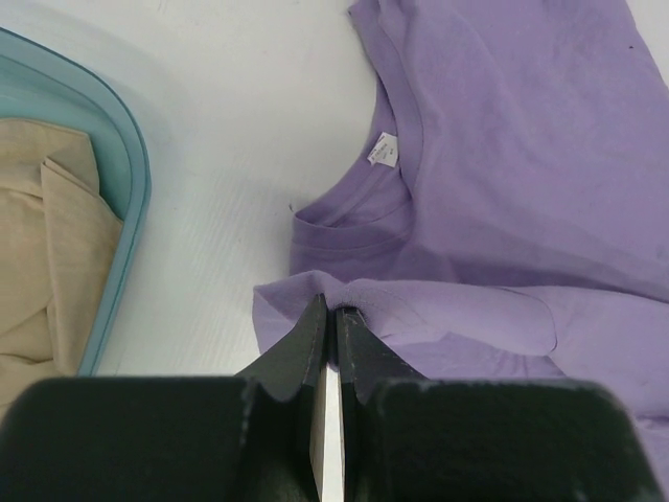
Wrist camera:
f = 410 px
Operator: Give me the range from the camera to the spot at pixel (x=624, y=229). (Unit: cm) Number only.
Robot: 32
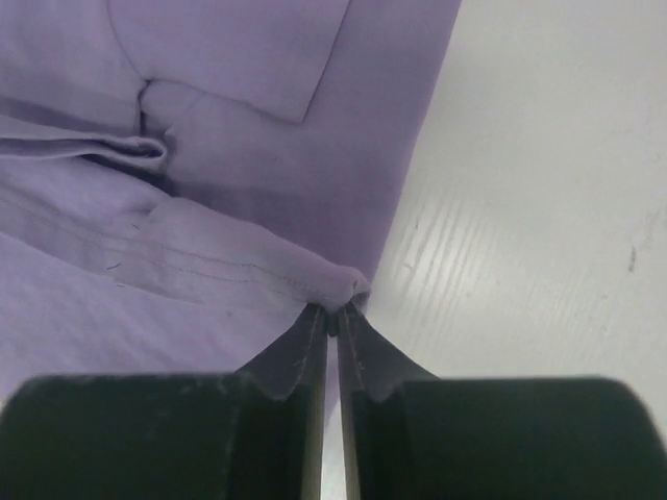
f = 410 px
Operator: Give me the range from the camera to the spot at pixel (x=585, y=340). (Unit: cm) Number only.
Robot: 25
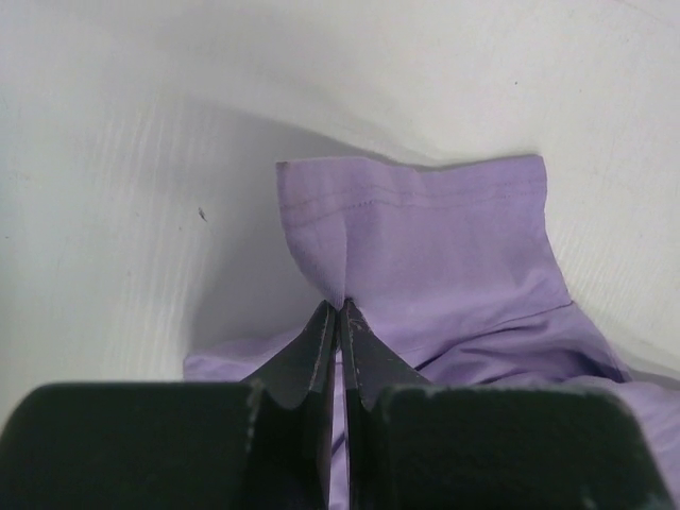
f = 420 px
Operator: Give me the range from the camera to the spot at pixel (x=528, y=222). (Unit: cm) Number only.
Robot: 23
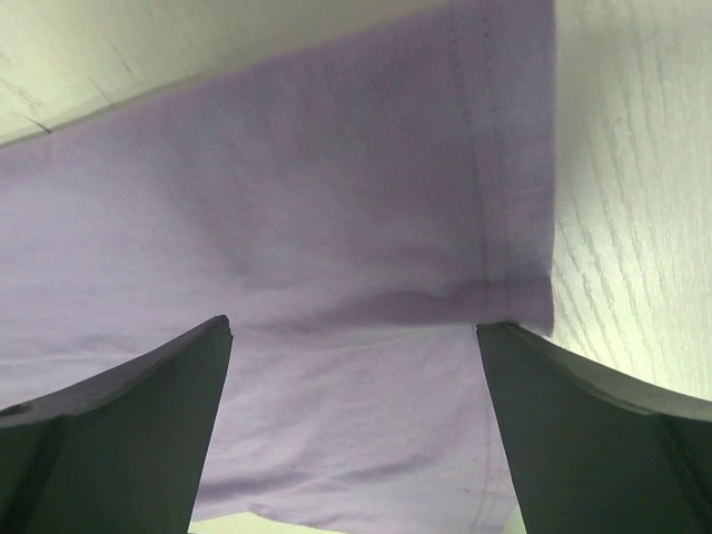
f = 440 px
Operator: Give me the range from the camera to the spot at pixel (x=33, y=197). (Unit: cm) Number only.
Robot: 16
